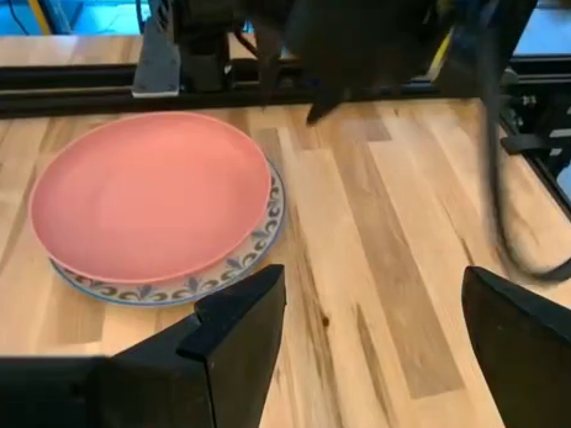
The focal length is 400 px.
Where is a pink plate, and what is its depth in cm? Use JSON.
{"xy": [151, 196], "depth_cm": 39.1}
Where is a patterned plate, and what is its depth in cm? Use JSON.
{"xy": [178, 291], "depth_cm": 31.2}
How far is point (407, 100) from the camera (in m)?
0.53
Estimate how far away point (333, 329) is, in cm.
32.1
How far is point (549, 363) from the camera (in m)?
0.07
